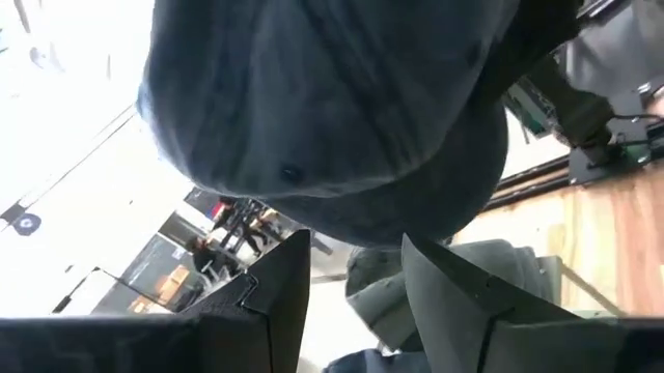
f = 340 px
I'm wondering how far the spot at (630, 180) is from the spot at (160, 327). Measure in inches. 30.5 in
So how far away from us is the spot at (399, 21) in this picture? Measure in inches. 4.2 in
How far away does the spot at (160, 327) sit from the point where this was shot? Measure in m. 0.034 m
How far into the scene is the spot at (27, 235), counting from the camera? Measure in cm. 302.9 cm
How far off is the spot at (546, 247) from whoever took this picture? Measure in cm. 64.5 cm
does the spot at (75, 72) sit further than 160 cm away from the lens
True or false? true
